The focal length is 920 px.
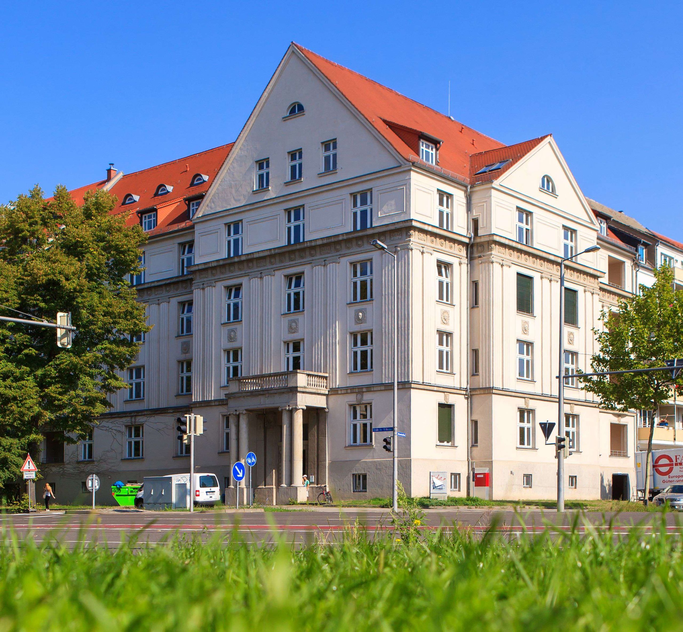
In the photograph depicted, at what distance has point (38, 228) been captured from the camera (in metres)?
42.1

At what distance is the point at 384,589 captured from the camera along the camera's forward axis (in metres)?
3.28

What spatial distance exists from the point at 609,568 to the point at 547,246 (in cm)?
4704

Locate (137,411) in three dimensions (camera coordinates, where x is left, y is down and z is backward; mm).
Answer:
(12395, 5796, -56156)

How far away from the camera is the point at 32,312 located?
41500 mm

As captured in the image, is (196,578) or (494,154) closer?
(196,578)

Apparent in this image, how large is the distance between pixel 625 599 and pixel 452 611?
887 millimetres

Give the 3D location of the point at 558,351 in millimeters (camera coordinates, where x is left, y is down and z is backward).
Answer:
(-11538, 1867, -49188)

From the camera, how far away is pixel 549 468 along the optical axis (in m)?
47.3

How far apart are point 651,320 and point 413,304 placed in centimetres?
1223

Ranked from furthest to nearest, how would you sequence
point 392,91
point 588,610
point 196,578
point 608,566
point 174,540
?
point 392,91 > point 174,540 > point 608,566 > point 196,578 > point 588,610

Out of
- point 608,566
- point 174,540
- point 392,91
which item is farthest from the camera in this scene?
point 392,91

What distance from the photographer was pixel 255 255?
4938 cm

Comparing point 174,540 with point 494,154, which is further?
point 494,154

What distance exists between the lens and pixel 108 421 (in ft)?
189

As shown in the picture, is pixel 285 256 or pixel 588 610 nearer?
pixel 588 610

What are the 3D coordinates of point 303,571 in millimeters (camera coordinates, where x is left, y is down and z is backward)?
(176, 1193, -4312)

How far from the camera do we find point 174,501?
4291cm

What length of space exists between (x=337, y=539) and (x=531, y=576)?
3.56 metres

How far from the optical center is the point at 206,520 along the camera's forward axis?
2220 cm

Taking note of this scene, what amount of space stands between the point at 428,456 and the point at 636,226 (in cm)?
3562

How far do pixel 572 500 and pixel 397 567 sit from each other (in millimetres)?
45579

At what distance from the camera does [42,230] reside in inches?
1660
